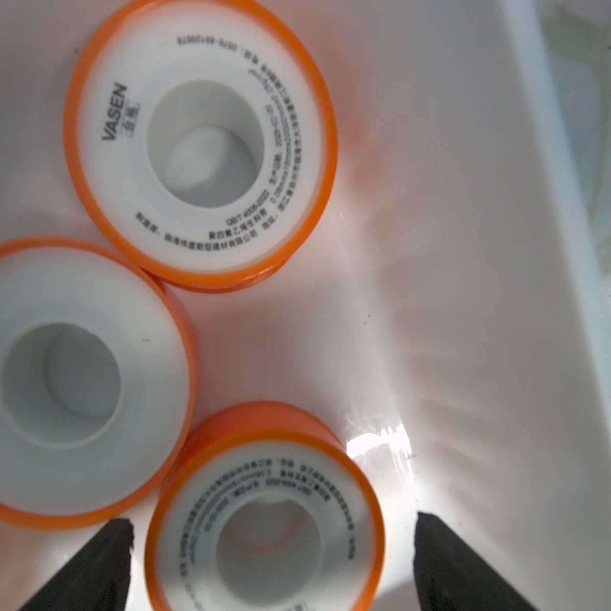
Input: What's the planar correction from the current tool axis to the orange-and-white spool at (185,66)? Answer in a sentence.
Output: You'd move 2.2 cm to the left and 10.4 cm up.
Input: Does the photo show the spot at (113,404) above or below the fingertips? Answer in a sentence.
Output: The spot at (113,404) appears above the fingertips in the photo.
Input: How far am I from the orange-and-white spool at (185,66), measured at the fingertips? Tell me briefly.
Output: My estimate: 11.5 cm.
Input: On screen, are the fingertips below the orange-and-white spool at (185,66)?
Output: Yes.
